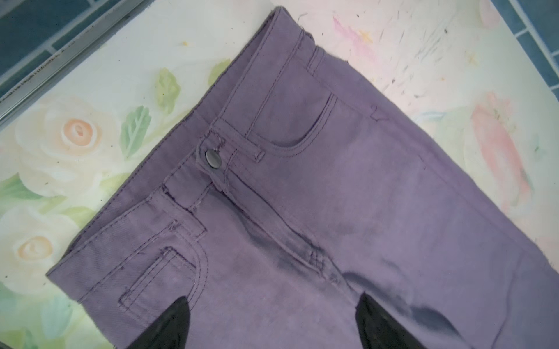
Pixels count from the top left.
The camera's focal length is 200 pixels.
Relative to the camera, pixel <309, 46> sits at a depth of 23.6 cm.
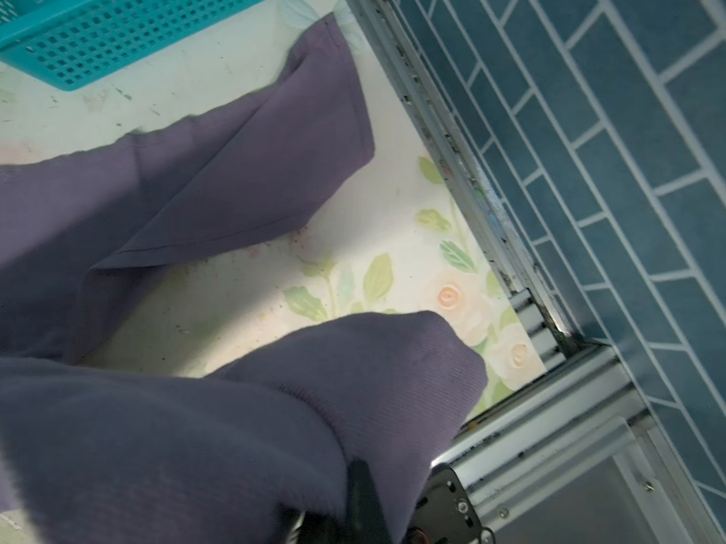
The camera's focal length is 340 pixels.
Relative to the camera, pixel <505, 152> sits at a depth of 41.3 cm.
